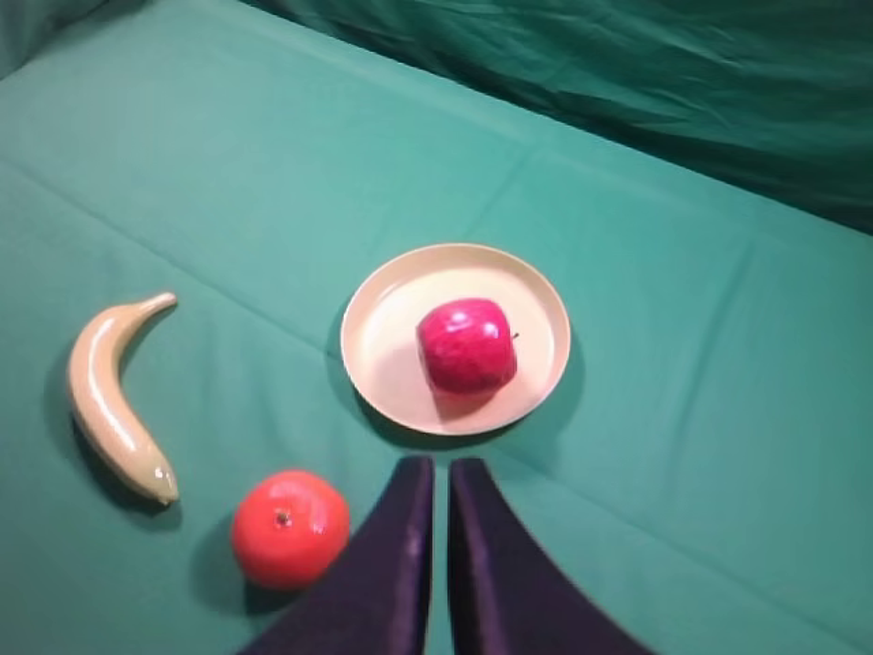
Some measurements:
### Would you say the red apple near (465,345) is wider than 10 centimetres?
No.

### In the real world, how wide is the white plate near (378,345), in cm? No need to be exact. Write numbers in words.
Eighteen centimetres.

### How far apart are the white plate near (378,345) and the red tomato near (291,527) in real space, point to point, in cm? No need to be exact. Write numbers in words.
Seventeen centimetres.

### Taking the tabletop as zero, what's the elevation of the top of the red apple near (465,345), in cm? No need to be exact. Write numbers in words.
Eight centimetres.

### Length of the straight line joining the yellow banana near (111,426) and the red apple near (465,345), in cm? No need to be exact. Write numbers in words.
Twenty-six centimetres.

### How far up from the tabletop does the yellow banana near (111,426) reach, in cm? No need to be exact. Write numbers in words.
Four centimetres.

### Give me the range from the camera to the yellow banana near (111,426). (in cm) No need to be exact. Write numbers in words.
Forty-nine centimetres.

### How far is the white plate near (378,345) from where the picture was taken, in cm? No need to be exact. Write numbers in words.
Fifty-six centimetres.

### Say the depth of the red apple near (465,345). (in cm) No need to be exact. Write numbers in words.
Forty-seven centimetres.

